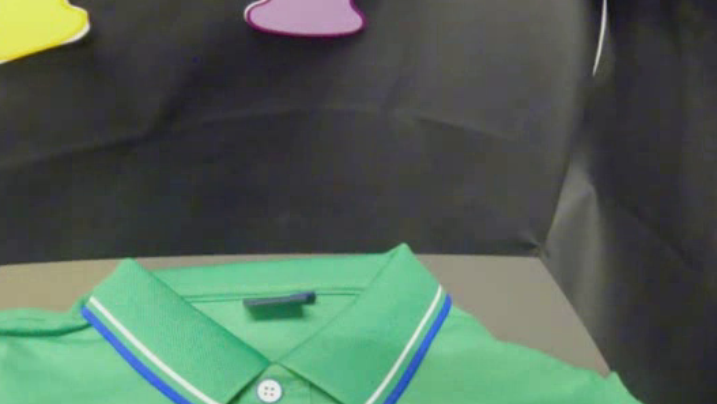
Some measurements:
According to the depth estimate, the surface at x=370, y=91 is 557 millimeters from the camera.
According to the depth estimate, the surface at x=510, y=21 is 482 millimeters from the camera.
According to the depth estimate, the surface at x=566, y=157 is 559 millimeters from the camera.
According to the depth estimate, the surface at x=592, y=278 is 551 millimeters from the camera.
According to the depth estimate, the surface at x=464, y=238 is 636 millimeters from the camera.
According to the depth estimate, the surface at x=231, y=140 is 558 millimeters from the camera.
